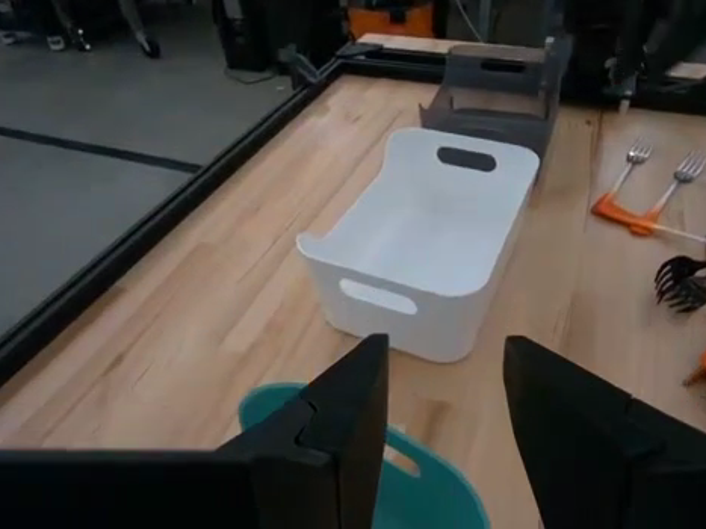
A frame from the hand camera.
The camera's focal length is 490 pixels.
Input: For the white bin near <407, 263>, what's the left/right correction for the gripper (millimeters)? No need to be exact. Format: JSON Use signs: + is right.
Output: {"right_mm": -12}
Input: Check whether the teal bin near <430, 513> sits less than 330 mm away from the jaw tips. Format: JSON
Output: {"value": true}
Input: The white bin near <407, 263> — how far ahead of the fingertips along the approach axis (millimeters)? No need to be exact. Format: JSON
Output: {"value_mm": 321}
